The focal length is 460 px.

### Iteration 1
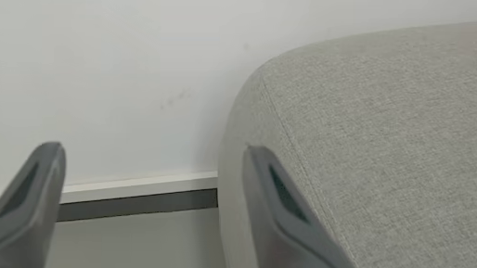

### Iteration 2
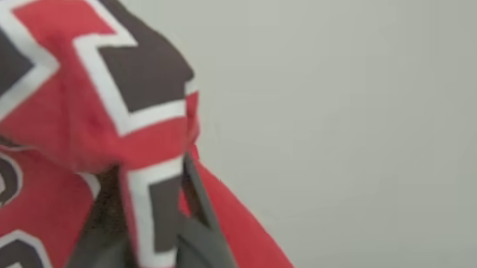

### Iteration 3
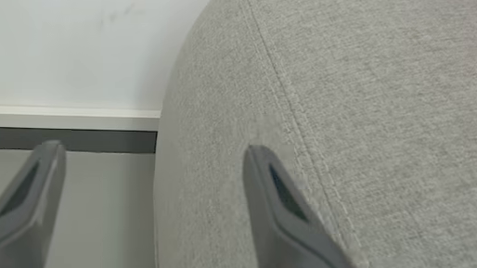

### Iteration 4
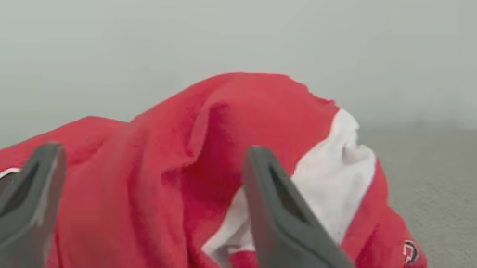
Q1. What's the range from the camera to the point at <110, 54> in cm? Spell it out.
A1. Forty-three centimetres.

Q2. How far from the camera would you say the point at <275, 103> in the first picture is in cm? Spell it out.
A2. Forty centimetres.

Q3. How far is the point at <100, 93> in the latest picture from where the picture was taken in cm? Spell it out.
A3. Forty-four centimetres.

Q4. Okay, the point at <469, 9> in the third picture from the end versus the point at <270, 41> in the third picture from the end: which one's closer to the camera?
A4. The point at <270, 41> in the third picture from the end.

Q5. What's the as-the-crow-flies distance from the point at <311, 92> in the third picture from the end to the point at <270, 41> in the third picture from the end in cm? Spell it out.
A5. Eight centimetres.

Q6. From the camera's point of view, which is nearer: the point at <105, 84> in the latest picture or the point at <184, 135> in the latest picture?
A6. The point at <184, 135> in the latest picture.

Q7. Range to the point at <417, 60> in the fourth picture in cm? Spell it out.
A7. Seventy centimetres.

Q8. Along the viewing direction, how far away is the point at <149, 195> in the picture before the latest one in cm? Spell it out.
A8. Fifty-six centimetres.

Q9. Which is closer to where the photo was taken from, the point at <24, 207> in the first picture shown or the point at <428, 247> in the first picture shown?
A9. The point at <24, 207> in the first picture shown.

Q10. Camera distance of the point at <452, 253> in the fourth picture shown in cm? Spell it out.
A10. Thirty-three centimetres.

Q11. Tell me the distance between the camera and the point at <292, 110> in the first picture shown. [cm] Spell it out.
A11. Thirty-nine centimetres.

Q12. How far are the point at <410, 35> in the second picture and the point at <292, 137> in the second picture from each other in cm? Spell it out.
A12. Eighteen centimetres.

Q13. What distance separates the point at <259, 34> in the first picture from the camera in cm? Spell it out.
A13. Sixty centimetres.

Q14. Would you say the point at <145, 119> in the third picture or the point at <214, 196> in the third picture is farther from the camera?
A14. The point at <145, 119> in the third picture.

